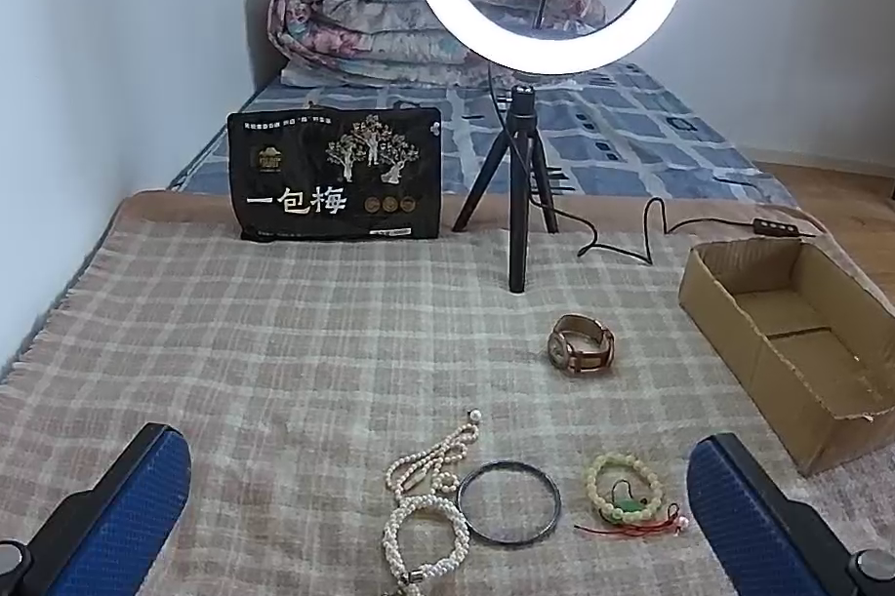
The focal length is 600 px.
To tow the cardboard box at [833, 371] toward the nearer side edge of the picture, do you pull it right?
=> yes
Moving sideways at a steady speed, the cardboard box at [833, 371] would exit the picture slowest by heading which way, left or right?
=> left
